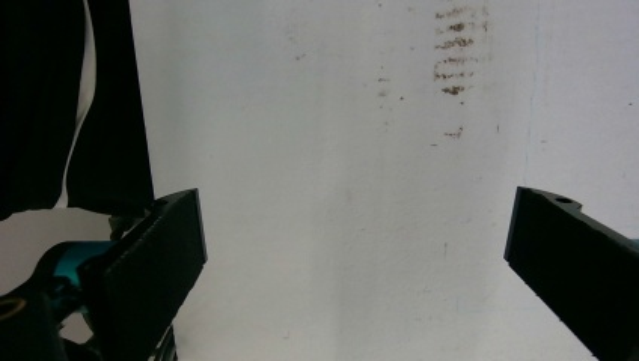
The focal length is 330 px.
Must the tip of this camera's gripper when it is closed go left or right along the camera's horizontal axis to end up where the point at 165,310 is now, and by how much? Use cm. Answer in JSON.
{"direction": "left", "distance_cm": 4.5}

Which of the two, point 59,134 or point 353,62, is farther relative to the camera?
point 59,134

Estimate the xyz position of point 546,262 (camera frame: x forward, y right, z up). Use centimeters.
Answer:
(8.3, 5.8, -2.1)

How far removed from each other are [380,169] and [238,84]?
126mm

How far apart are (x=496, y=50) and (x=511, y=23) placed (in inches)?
0.84

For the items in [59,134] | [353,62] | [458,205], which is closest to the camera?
[353,62]

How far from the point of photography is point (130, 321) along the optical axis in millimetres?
64

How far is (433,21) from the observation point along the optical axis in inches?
9.40

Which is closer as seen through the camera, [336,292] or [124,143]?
[336,292]

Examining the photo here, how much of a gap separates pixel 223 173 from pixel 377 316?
0.586 ft

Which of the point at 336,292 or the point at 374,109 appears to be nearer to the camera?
the point at 374,109

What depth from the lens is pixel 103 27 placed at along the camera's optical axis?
11.99 inches

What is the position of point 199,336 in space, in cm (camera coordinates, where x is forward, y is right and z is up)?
(28.7, -10.5, -13.8)

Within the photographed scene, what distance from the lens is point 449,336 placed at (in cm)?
28.8

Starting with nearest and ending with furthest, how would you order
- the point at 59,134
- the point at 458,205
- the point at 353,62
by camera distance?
the point at 353,62 < the point at 458,205 < the point at 59,134

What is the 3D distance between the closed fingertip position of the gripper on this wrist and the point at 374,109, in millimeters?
154

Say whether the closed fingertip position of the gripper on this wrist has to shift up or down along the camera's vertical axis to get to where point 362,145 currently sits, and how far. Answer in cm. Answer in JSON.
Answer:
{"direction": "up", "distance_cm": 3.4}

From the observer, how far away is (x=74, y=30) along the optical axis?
293 mm

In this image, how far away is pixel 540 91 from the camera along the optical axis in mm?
249

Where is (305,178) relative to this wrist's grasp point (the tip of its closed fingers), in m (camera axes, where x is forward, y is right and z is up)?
(0.148, -0.020, 0.008)

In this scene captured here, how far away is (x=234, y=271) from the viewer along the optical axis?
275 mm

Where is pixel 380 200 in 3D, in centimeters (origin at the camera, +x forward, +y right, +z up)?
(26.4, 4.9, -1.7)

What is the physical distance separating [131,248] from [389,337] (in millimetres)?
274

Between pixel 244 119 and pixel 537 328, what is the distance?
0.309m

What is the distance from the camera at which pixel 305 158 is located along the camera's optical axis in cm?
25.7

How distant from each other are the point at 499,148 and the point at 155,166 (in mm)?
271

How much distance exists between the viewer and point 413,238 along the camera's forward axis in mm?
270
